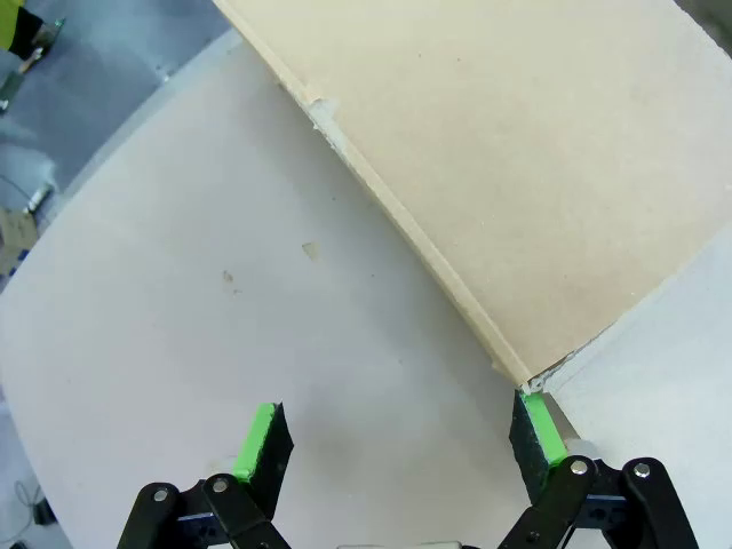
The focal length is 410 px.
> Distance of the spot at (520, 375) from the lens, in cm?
The camera is 12.2 cm from the spot at (520, 375).
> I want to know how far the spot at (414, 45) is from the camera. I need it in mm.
It's roughly 136 mm from the lens.
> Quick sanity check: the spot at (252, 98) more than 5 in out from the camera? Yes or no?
Yes
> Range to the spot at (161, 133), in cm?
About 29.7 cm from the camera.
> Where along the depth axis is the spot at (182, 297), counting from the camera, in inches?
Maybe 10.7 in.
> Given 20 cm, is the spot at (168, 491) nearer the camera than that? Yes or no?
Yes
